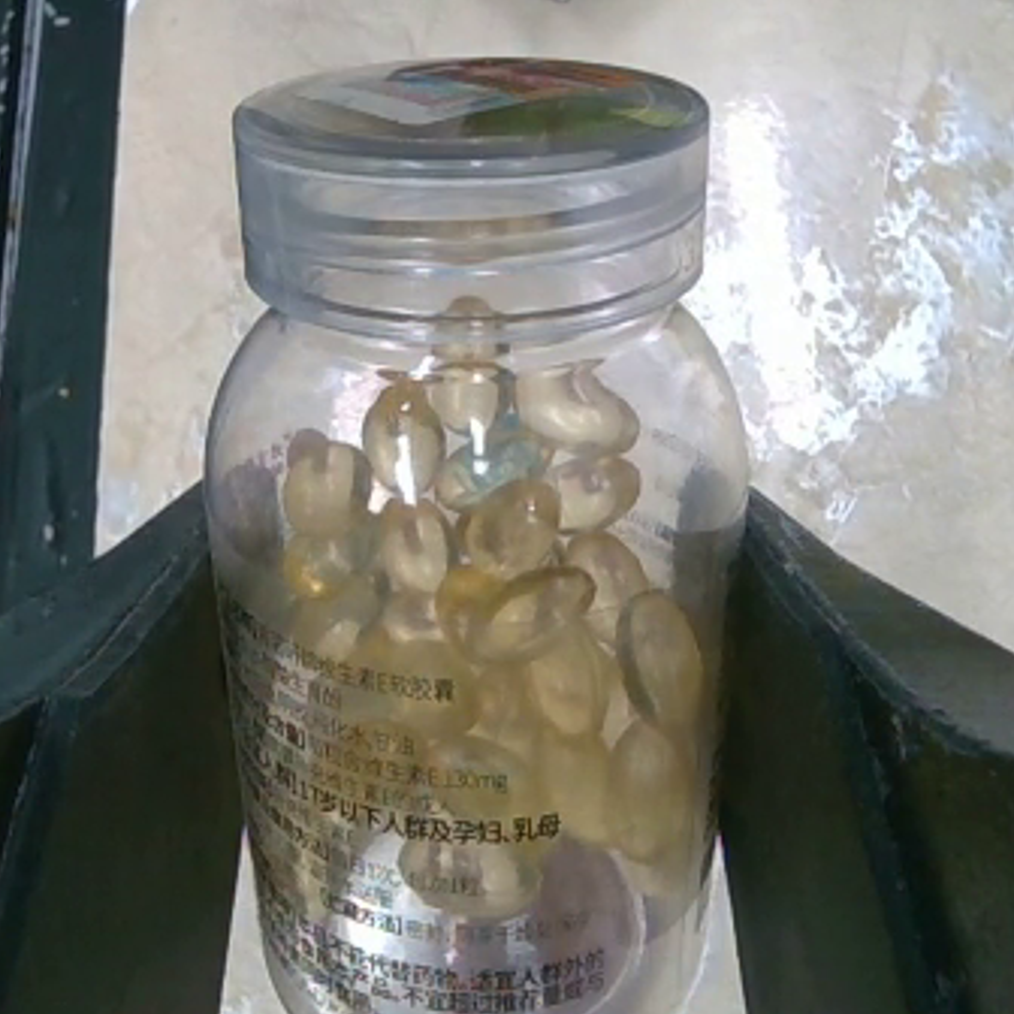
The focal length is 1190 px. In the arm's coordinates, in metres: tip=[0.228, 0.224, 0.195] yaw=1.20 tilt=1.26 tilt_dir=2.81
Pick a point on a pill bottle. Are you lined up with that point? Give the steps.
Pill bottle: pixel (475, 478)
Where the gripper would land if lowered vertically: (483, 490)
Error right in the image: about 0.007 m
Error up in the image: about -0.015 m
Image right, in the arm's axes = (cos(yaw), sin(yaw)) = (cos(1.20), sin(1.20)) = (0.362, 0.932)
Image up, in the arm's axes = (-sin(yaw), cos(yaw)) = (-0.932, 0.362)
Move = error right * image right + error up * image up = 0.007 * (0.362, 0.932) + (-0.015) * (-0.932, 0.362) = (0.017, 0.001) m
Target = tip + move = (0.228, 0.224) + (0.017, 0.001) = (0.245, 0.225) m
Length of the move = sqrt(0.017^2 + 0.001^2) = 0.017 m
Lined up (within 0.02 m)? 0.017 < 0.02, so yes
